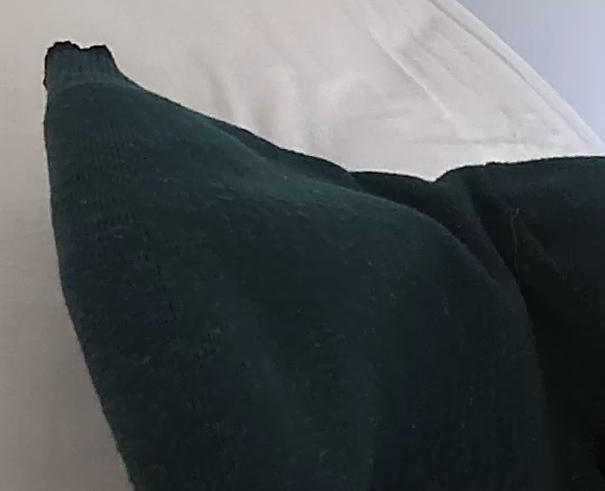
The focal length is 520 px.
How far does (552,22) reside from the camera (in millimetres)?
1227

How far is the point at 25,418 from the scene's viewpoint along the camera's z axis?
0.479 feet

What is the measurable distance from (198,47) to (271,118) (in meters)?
0.09

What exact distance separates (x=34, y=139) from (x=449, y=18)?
53.6 centimetres

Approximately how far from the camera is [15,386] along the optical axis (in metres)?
0.15

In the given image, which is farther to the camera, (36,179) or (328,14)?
(328,14)

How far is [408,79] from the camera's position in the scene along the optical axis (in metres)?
0.42

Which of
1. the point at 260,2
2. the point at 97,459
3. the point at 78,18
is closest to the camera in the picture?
the point at 97,459

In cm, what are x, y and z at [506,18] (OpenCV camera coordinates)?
(59.7, -70.2, 136.4)

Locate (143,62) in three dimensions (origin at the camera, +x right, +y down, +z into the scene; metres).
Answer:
(-0.101, -0.125, 0.319)

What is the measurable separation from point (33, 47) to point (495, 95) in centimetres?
39.8

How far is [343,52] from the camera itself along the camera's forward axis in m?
0.42

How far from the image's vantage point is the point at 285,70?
36.7 centimetres

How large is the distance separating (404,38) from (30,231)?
16.33 inches

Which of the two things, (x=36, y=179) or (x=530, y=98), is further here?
(x=530, y=98)

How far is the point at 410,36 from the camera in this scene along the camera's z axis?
50.2cm

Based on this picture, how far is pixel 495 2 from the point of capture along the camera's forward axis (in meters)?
1.38

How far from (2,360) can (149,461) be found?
103mm

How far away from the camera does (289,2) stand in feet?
1.54

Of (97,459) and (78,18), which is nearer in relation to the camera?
(97,459)

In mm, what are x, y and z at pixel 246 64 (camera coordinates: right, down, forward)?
(-37, -131, 356)

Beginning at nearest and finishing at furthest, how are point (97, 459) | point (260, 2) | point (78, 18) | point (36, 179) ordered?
point (97, 459), point (36, 179), point (78, 18), point (260, 2)

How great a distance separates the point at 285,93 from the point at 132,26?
0.13 m
